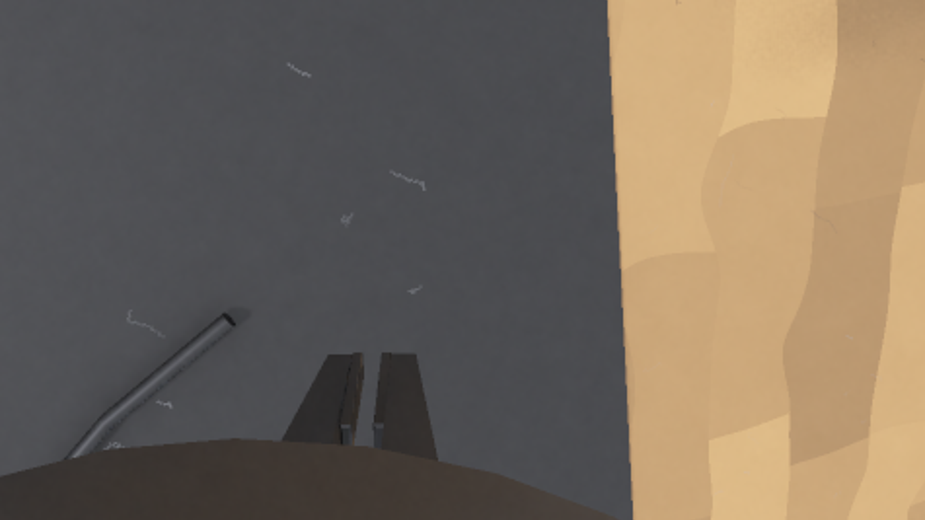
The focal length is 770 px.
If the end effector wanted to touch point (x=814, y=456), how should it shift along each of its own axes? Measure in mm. 159 mm right / 119 mm down / 144 mm forward
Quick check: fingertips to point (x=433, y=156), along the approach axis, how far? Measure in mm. 105 mm
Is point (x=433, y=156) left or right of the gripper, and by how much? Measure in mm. 10 mm right
